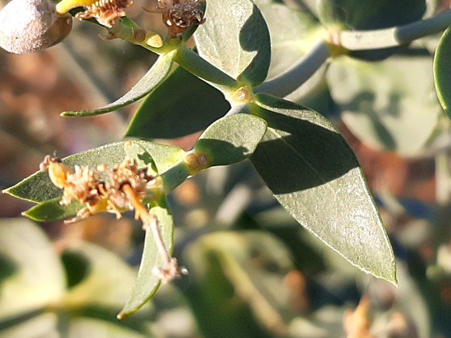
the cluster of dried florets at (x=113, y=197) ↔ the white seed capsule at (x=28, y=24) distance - 17 mm
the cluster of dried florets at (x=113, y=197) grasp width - 8 mm
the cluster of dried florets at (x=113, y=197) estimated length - 16 mm
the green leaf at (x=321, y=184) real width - 8 mm
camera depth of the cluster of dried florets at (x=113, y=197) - 97 mm
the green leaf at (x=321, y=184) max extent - 22 mm
